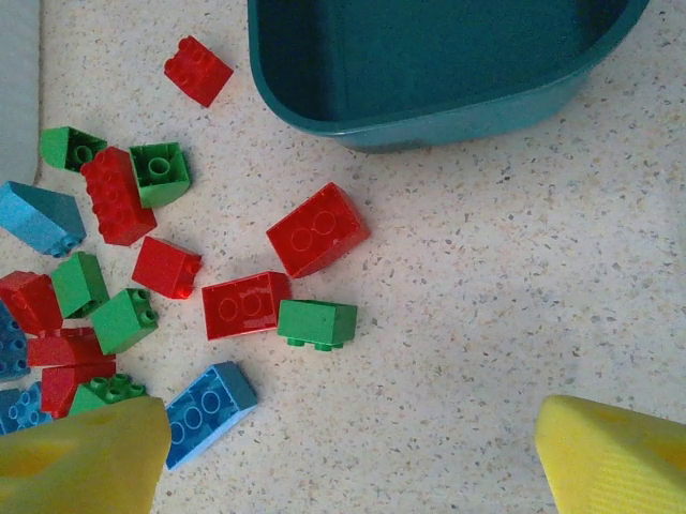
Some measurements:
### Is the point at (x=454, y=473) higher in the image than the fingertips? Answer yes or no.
No.

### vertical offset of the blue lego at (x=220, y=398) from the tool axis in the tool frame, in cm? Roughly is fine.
Down: 10 centimetres.

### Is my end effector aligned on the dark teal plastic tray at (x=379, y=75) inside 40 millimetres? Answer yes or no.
No.

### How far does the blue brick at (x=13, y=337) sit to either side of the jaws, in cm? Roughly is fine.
Left: 26 centimetres.

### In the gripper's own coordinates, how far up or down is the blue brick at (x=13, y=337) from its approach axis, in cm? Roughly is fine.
Down: 13 centimetres.

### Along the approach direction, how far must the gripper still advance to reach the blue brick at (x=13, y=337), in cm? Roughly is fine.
20 centimetres.

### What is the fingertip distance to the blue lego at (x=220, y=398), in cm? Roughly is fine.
17 centimetres.

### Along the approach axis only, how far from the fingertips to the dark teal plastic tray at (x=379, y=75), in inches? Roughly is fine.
8 inches.

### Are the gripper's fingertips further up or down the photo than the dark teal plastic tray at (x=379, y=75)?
Down.

